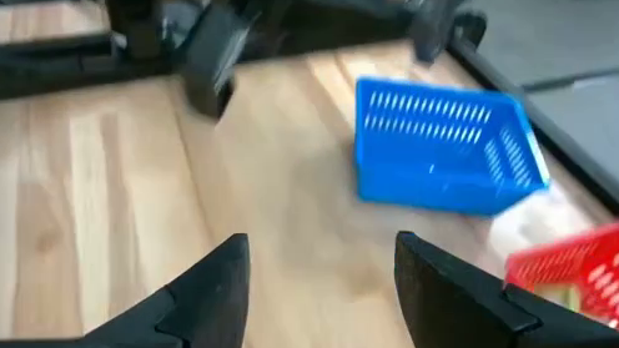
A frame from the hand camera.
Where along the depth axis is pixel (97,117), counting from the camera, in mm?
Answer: 387mm
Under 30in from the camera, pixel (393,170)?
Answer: yep
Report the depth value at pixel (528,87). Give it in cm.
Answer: 197.5cm
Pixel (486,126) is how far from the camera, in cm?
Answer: 40.1cm
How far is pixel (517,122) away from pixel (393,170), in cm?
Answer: 13.7cm
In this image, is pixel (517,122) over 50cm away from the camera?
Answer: nope
